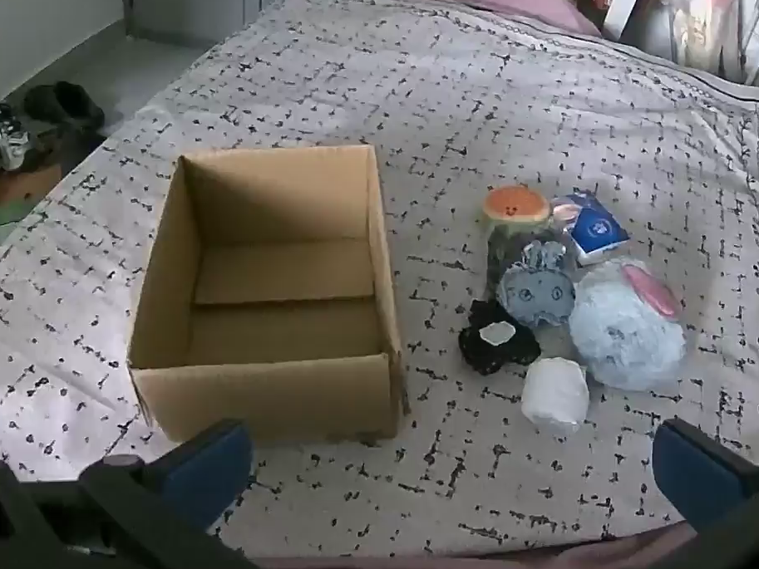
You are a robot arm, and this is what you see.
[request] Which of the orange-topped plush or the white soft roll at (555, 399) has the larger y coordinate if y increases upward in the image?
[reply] the orange-topped plush
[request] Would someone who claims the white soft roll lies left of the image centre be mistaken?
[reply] yes
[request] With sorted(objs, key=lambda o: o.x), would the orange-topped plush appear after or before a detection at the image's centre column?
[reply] after
